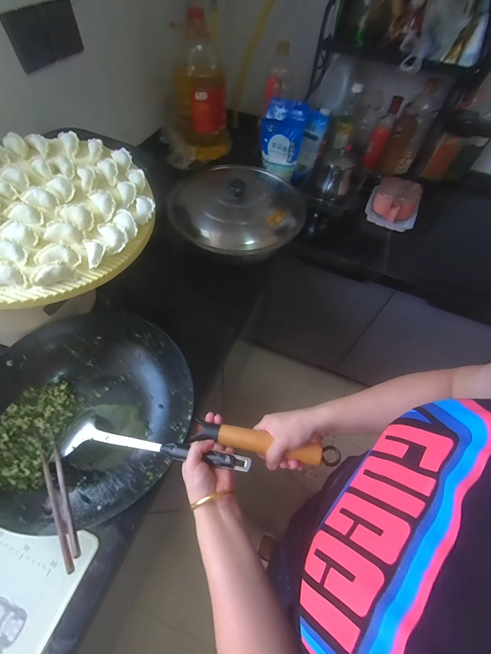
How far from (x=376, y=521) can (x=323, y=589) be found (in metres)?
0.063

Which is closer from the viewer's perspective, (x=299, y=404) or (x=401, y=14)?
(x=401, y=14)

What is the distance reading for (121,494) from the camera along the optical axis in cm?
44.3

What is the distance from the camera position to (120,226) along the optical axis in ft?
1.602

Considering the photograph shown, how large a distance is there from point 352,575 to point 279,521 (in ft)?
3.148

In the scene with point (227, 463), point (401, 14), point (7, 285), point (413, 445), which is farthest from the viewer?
point (401, 14)

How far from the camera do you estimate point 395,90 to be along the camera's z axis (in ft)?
2.793

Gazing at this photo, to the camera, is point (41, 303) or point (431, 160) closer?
point (41, 303)

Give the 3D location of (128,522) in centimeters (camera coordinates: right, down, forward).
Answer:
(-18.9, 31.7, 46.7)

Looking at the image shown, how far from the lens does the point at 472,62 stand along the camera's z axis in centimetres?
74.8

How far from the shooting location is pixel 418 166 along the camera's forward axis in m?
0.928

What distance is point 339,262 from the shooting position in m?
0.782

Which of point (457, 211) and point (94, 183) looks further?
point (457, 211)

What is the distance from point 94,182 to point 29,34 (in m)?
0.351

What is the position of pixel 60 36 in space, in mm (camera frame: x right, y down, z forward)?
(-398, -626, 622)

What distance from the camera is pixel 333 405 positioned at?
0.396 metres

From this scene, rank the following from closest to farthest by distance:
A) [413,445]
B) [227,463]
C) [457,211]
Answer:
[413,445]
[227,463]
[457,211]

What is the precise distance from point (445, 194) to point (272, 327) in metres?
0.769

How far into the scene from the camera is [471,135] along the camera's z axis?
34.59 inches

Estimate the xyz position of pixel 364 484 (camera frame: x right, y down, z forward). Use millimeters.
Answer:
(107, 143, 260)

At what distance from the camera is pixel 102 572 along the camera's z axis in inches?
16.76

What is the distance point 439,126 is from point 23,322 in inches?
45.43

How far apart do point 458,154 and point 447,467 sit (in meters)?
1.077
